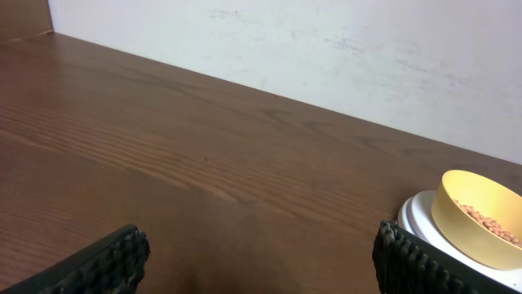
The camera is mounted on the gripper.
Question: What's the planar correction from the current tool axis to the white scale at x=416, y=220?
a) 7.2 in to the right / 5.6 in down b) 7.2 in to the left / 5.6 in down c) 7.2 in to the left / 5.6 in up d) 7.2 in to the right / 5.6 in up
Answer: a) 7.2 in to the right / 5.6 in down

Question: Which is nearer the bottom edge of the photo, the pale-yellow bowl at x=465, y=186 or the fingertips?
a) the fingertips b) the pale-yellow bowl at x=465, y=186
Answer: a) the fingertips

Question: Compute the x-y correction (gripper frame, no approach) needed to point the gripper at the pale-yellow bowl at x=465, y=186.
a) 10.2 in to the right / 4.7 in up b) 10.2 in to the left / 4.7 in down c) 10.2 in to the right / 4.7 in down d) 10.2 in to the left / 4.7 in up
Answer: c) 10.2 in to the right / 4.7 in down

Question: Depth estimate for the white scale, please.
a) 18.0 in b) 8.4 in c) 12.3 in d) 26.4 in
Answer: c) 12.3 in

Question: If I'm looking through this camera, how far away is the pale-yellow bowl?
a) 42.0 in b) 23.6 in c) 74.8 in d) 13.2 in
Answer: d) 13.2 in

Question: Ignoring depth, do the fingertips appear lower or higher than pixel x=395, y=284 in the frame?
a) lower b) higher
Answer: b) higher

